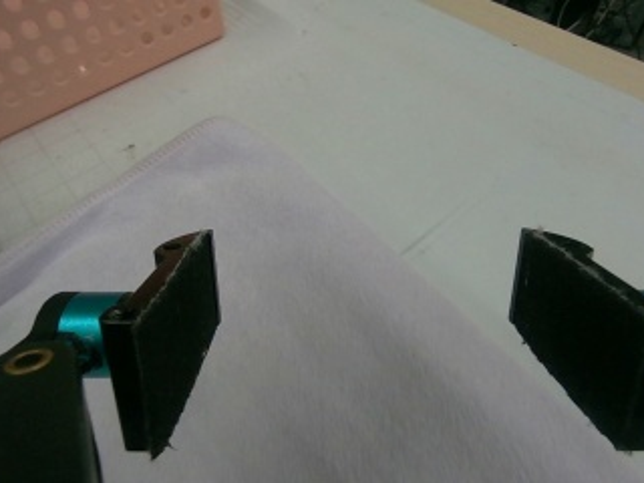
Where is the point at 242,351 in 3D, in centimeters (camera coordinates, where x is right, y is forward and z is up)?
(-3.3, 18.0, -4.5)

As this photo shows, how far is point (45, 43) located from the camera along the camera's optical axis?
0.816 ft

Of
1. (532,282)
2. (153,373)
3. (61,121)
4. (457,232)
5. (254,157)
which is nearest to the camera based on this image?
(153,373)

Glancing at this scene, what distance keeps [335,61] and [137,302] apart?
26.4 cm

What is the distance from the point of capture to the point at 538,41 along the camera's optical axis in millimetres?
319

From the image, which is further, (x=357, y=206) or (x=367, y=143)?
(x=367, y=143)

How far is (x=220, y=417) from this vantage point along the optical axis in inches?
6.49

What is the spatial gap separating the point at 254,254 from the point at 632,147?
209 millimetres

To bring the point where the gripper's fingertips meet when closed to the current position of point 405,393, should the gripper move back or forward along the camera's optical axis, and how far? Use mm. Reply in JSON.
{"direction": "forward", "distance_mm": 54}

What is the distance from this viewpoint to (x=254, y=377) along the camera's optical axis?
17.3cm

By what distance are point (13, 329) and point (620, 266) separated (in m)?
0.269

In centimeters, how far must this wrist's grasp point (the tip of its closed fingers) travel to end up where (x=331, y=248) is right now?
9.5

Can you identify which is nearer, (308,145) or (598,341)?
(598,341)

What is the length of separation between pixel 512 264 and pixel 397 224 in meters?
0.055

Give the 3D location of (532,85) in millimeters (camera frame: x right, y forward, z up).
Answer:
(131, 271, 97)

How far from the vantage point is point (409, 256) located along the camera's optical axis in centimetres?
20.2

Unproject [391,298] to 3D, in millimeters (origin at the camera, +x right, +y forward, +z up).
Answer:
(30, 190, -25)

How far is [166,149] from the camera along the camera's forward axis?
9.67 inches

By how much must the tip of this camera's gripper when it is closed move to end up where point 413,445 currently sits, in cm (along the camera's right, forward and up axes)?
(2.4, 4.3, -6.6)

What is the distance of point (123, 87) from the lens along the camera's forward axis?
0.960 feet

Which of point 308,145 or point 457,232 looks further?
point 308,145

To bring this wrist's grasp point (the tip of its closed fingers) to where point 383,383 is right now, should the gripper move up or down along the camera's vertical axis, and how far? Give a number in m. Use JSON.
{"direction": "down", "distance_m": 0.048}

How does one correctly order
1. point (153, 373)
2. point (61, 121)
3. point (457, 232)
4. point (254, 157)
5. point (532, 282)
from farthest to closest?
point (61, 121) → point (254, 157) → point (457, 232) → point (532, 282) → point (153, 373)

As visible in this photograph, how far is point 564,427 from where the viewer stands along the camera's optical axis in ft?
0.511

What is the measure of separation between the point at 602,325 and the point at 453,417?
99mm

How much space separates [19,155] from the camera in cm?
25.7

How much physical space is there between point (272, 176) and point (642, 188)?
0.617 ft
